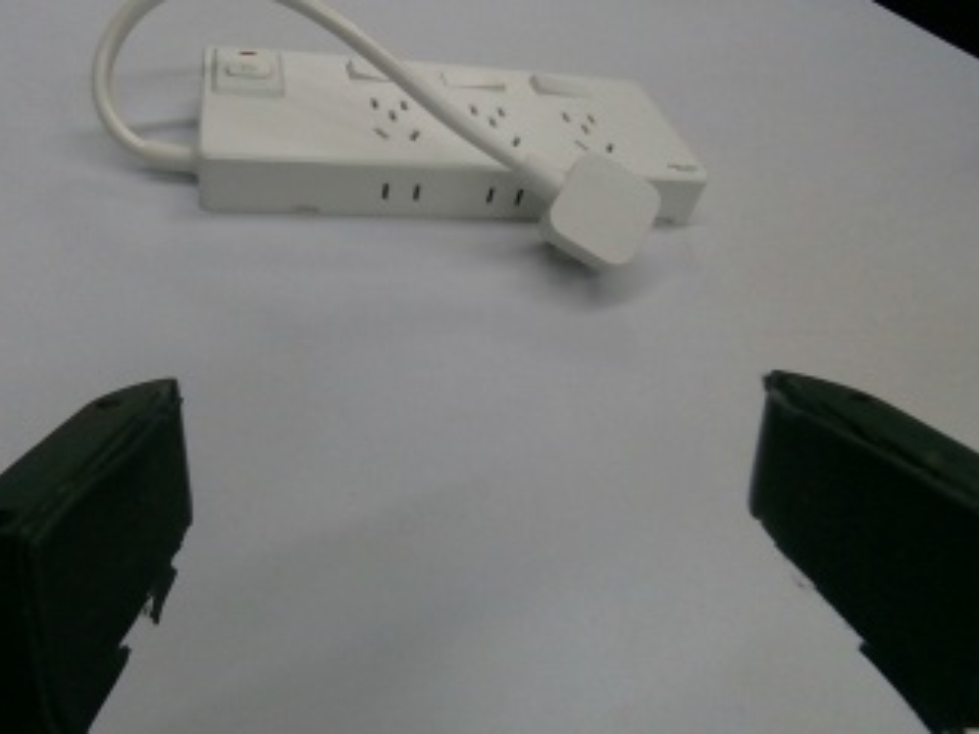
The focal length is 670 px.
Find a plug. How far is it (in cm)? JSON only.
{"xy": [598, 221], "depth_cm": 24.2}
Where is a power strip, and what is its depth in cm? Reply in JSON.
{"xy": [322, 145], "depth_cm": 25.5}
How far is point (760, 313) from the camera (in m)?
0.272
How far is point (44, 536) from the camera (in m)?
0.062
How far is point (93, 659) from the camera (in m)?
0.070
